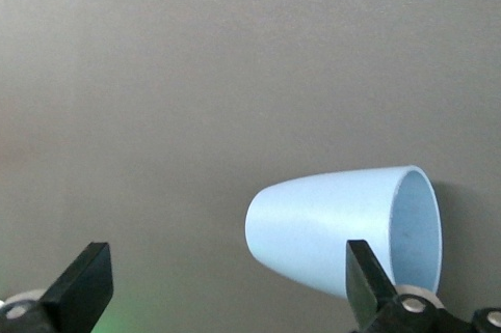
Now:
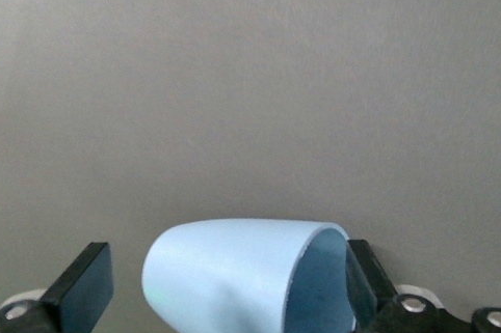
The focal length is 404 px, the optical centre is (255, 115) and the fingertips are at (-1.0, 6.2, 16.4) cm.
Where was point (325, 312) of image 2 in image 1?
[412, 247]
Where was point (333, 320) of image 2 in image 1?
[419, 252]
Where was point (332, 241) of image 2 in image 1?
[414, 183]
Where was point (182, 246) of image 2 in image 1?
[279, 203]
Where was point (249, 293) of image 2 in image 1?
[356, 230]
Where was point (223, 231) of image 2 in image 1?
[315, 186]
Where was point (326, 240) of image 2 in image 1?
[409, 182]
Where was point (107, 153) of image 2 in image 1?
[183, 134]
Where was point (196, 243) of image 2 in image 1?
[293, 198]
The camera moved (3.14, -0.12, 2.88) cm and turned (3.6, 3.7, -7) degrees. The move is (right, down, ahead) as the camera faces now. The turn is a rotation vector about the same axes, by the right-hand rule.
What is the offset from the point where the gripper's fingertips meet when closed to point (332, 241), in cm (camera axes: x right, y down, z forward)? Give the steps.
In image 1: (414, 183)
Lens distortion: small
Corrected for the turn = (414, 183) rotated by (-3.6, -3.7, 7) degrees = (376, 225)
Shift in x = 376 - 332 = 44 px
Pixels from centre = 376 - 255 = 121 px
Depth = (focal length * move right - pixels from centre * move ahead) / shift = (404 * 3.14 - 121 * 2.88) / 44 = (1268.56 - 348.48) / 44 = 920.08 / 44 = 20.9 cm
Right of the camera = (x - centre x) * depth / focal length = (332 - 255) * 20.9 / 404 = 4.0 cm
Down from the camera = (y - centre y) * depth / focal length = (241 - 115) * 20.9 / 404 = 6.5 cm
Offset = (right, down, depth) - fingertips = (4.0, 6.5, 20.9) - (-1.0, 6.2, 16.4) = (5.0, 0.3, 4.5) cm
Is that point where the fingertips would close? no
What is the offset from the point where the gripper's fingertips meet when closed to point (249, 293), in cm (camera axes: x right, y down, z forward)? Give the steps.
In image 1: (356, 230)
Lens distortion: small
Corrected for the turn = (356, 230) rotated by (-3.6, -3.7, 7) degrees = (314, 266)
Shift in x = 314 - 249 = 65 px
Pixels from centre = 314 - 255 = 59 px
Depth = (focal length * move right - pixels from centre * move ahead) / shift = (404 * 3.14 - 59 * 2.88) / 65 = (1268.56 - 169.92) / 65 = 1098.64 / 65 = 16.9 cm
Right of the camera = (x - centre x) * depth / focal length = (249 - 255) * 16.9 / 404 = -0.3 cm
Down from the camera = (y - centre y) * depth / focal length = (293 - 115) * 16.9 / 404 = 7.4 cm
Offset = (right, down, depth) - fingertips = (-0.3, 7.4, 16.9) - (-1.0, 6.2, 16.4) = (0.7, 1.2, 0.5) cm
Is that point where the fingertips would close? maybe
